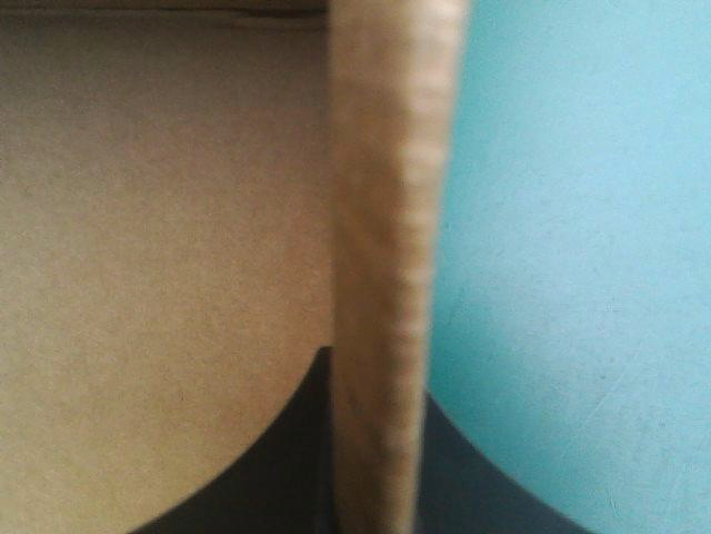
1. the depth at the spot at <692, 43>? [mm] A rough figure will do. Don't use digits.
Three hundred ten millimetres.
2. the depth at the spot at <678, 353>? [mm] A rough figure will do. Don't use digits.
Two hundred sixty-six millimetres.
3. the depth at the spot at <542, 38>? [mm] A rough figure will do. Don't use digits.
Three hundred thirty-eight millimetres.
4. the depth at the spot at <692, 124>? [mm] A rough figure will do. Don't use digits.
Two hundred ninety-seven millimetres.
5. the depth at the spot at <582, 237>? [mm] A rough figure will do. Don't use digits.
Two hundred ninety-five millimetres.
